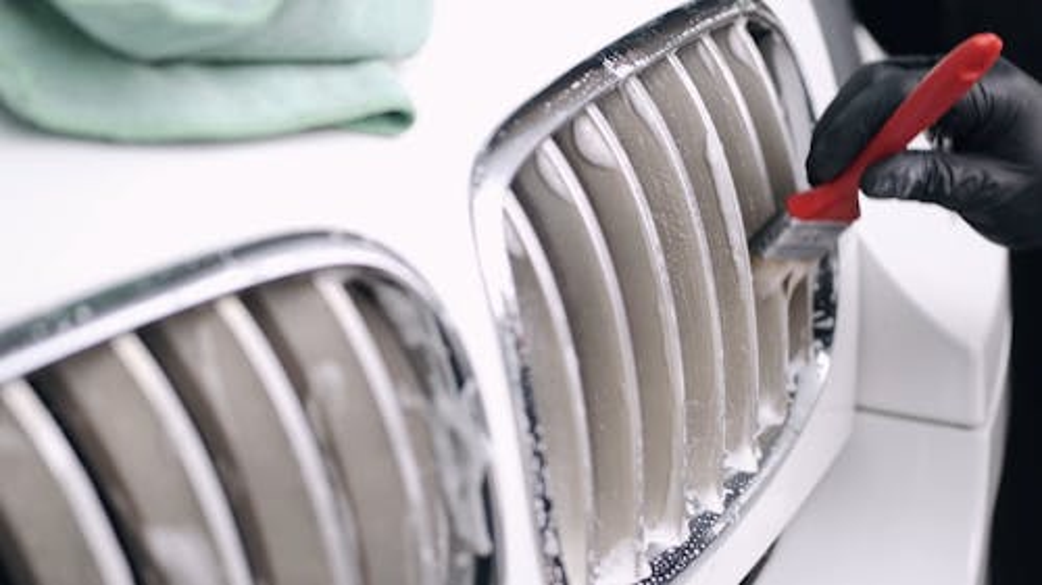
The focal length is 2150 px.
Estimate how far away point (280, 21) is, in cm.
91.1
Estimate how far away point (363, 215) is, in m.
0.92
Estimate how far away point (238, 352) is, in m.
0.88
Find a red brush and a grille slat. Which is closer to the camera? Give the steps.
Red brush: pixel (892, 138), depth ≈ 116.1 cm
Grille slat: pixel (594, 350), depth ≈ 104.0 cm
Comparison: 104.0 < 116.1
Closer: grille slat
